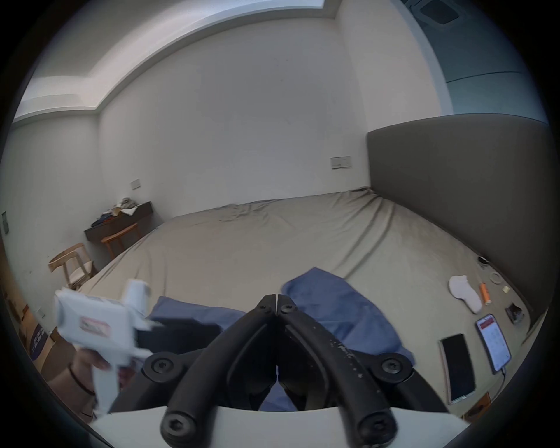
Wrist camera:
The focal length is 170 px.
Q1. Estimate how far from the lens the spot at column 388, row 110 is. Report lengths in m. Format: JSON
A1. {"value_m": 0.783}

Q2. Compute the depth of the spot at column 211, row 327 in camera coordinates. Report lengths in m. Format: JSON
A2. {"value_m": 0.193}

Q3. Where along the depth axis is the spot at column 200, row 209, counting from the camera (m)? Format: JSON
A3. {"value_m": 1.515}

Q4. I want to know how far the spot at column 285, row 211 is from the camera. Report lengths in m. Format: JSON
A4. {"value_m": 1.086}

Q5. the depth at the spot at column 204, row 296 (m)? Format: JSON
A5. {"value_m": 0.447}

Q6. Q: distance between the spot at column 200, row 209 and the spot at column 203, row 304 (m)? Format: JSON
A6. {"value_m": 1.294}

